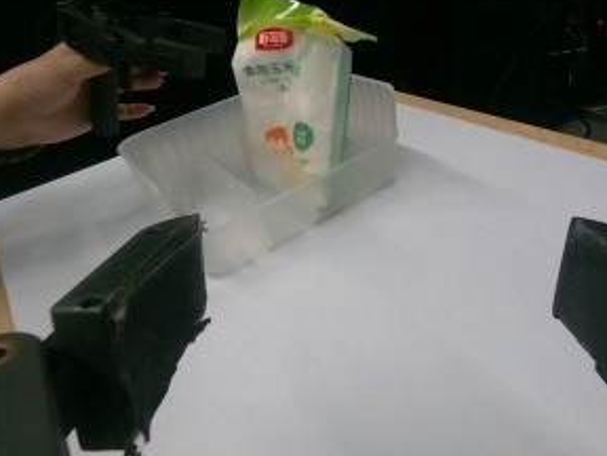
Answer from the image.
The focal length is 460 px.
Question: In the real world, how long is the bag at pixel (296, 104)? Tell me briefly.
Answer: 17.2 cm.

